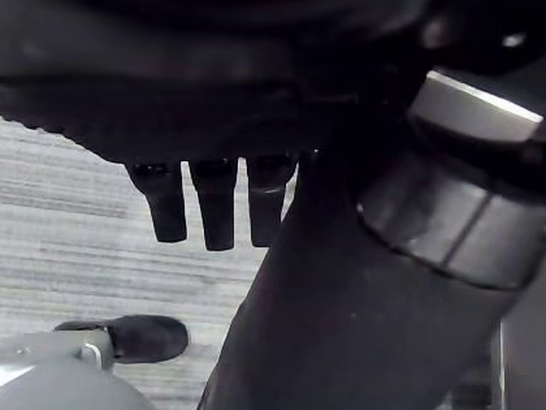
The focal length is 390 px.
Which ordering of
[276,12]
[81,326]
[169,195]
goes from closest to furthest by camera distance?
[276,12] → [169,195] → [81,326]

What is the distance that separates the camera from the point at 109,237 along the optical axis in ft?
1.844

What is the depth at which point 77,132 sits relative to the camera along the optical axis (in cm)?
6.7

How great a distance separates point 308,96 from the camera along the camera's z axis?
5.9 cm

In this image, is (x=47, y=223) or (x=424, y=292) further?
(x=47, y=223)

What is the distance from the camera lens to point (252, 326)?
0.218 feet

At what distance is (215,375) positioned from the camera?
8.0 centimetres

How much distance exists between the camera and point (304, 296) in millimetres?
59

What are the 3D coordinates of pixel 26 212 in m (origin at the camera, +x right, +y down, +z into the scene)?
(-0.350, 0.011, 0.541)

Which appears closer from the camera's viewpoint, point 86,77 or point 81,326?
point 86,77

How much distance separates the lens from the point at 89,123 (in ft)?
0.209

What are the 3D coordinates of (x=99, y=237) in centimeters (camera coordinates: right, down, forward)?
(-25.4, 4.7, 55.8)

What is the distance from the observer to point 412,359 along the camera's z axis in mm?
56

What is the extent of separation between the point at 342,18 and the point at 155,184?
0.352 feet

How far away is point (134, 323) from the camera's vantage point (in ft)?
1.697

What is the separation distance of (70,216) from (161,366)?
0.254m

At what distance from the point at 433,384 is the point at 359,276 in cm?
2.1

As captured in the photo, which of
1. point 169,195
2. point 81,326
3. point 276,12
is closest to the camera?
point 276,12

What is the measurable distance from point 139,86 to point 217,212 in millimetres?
109

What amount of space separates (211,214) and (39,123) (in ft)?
0.330

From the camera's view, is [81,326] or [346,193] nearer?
[346,193]

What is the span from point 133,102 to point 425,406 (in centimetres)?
6.5

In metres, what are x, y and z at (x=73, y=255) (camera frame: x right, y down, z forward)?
(-0.287, 0.073, 0.544)
